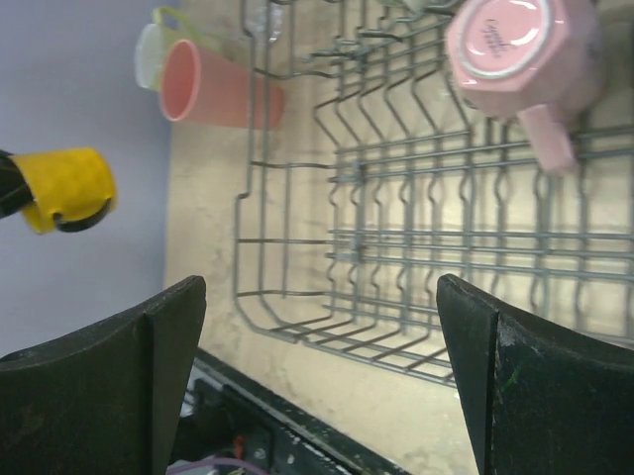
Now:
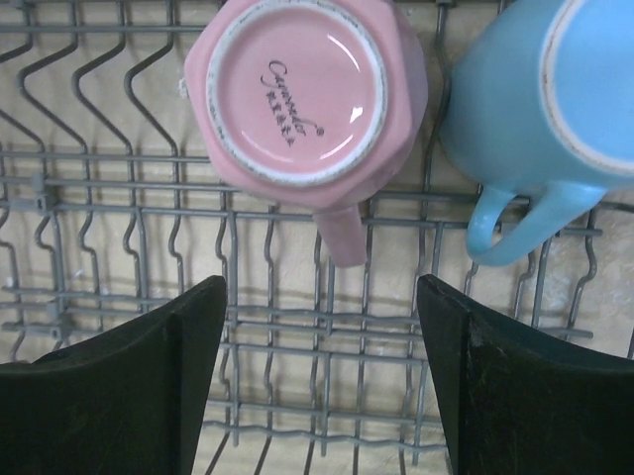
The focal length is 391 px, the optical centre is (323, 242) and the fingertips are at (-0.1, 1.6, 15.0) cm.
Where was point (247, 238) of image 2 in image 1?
[482, 185]
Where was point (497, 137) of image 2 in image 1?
out of view
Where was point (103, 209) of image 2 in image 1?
[388, 175]
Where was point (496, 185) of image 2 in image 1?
out of view
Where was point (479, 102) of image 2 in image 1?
out of view
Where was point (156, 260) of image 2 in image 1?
[418, 208]
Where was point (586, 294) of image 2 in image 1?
out of view
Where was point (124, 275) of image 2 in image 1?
[397, 217]
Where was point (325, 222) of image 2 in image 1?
[527, 121]
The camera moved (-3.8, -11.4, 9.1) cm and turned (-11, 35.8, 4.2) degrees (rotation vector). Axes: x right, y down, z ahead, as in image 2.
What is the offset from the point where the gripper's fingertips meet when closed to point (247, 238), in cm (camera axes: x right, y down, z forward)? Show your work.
Same point in image 1: (482, 185)
Lens distortion: small
With the camera's turn undone = (482, 185) rotated by (11, -35.8, -4.2) degrees = (221, 105)
Parallax in y = 105 − 238 = -133 px
Pixels from centre = 105 − 242 = -137 px
Depth = (focal length × move down − pixels from centre × move ahead) ÷ parallax = (391 × (-11.4) − (-137) × 9.1) ÷ (-133) = (-4457.4 − (-1246.7)) ÷ (-133) = -3210.7 ÷ (-133) = 24.1 cm
Right of the camera = (x − centre x) × depth ÷ focal length = (247 − 323) × 24.1 ÷ 391 = -4.7 cm
Down from the camera = (y − centre y) × depth ÷ focal length = (238 − 242) × 24.1 ÷ 391 = -0.2 cm
From the fingertips = (right, down, depth) − fingertips = (-4.7, -0.2, 24.1) − (-0.1, 1.6, 15.0) = (-4.6, -1.8, 9.1) cm
Would closing now pinch that exact spot? no
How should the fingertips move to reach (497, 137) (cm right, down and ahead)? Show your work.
Same point in image 1: out of view, so can't triangulate
Depth ≈ 13.0 cm
Right of the camera ≈ 5.9 cm
Down from the camera ≈ -3.6 cm
From the fingertips = (right, down, depth) − fingertips = (5.9, -3.6, 13.0) − (-0.1, 1.6, 15.0) = (6.0, -5.2, -2.0) cm
Would closing now pinch that exact spot? no
